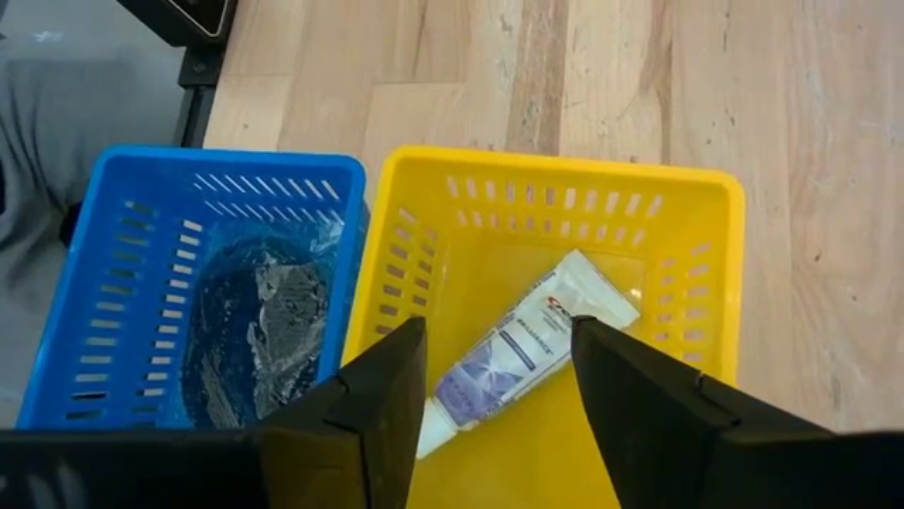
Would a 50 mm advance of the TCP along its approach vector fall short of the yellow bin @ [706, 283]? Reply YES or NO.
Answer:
NO
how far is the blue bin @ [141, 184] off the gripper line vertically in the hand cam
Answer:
18 mm up
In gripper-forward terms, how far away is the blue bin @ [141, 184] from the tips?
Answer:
About 89 mm
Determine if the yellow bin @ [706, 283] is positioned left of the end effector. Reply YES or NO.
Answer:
NO
